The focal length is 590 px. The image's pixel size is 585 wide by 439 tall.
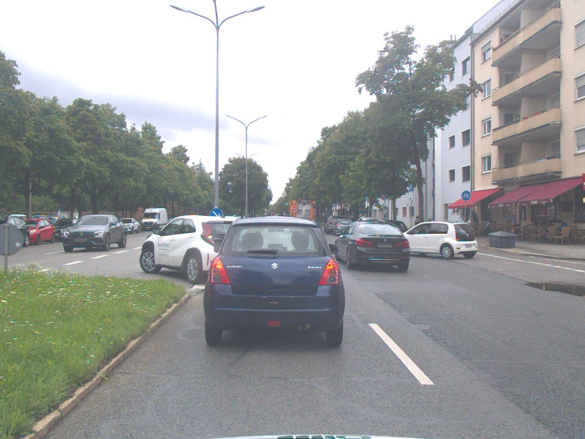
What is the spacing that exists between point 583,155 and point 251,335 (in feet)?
97.4

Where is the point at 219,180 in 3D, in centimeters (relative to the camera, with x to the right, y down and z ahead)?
(-968, -496, 7804)

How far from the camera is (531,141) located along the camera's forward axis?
38.3 m

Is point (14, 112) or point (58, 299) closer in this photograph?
point (58, 299)

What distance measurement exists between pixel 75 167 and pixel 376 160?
2076 centimetres

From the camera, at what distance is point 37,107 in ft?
113

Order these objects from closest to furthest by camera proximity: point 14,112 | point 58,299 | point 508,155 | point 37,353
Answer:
point 37,353 < point 58,299 < point 14,112 < point 508,155

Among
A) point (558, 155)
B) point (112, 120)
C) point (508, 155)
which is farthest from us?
point (112, 120)

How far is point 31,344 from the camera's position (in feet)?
17.9

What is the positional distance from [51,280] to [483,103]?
4155cm

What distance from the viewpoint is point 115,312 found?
24.0 feet

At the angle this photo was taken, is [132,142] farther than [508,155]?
Yes

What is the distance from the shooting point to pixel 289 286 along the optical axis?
6680 millimetres

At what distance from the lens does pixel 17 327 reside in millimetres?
6444

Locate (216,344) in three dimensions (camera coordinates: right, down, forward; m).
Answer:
(-0.86, 1.33, 6.64)

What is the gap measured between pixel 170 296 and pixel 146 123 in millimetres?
72206

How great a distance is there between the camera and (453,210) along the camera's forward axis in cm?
5347

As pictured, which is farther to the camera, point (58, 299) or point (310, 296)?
point (58, 299)

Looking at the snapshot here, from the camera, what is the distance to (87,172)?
48.0 meters

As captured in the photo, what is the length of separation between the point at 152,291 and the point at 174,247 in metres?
4.69

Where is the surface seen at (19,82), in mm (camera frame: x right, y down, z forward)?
(-15229, -7249, 32877)

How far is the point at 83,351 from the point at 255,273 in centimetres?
208

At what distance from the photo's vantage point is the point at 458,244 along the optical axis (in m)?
23.4
